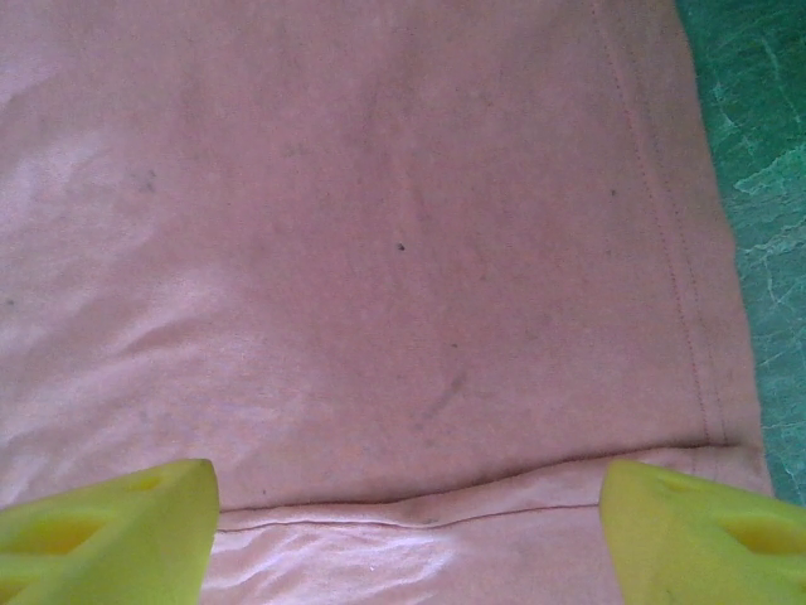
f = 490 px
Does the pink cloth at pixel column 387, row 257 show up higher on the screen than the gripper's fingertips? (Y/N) Y
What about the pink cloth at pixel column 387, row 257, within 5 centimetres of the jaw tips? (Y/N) N
